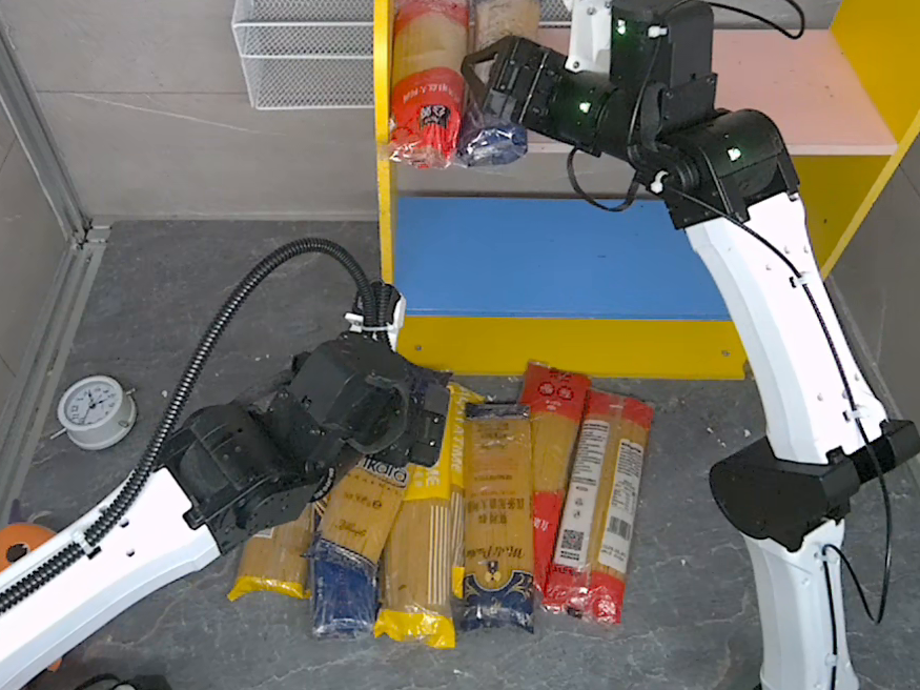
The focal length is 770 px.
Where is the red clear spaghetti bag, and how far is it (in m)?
(431, 28), 0.802 m
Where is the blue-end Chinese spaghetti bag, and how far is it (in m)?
(501, 461), 0.919 m
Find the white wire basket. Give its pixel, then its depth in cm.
(283, 18), 99.9 cm
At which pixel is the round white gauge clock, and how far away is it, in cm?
(93, 409), 96.9 cm
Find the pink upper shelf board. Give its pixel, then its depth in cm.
(808, 80), 79.9 cm
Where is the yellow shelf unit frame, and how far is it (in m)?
(918, 19), 0.674 m
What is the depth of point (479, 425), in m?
0.953
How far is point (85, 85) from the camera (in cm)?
107.9
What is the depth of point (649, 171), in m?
0.532
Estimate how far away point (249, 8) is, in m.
0.940
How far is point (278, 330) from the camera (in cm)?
109.6
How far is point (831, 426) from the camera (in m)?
0.506
